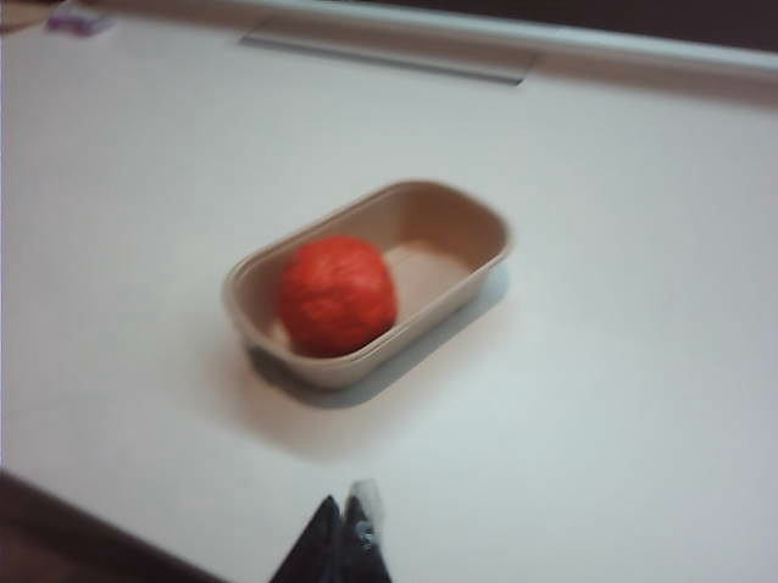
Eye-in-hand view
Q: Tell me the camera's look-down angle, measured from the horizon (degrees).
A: 45
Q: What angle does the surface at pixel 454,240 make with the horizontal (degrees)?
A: 68
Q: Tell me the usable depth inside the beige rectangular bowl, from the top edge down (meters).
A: 0.046
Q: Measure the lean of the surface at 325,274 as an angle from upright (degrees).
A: 76
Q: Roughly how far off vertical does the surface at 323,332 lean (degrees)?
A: 23
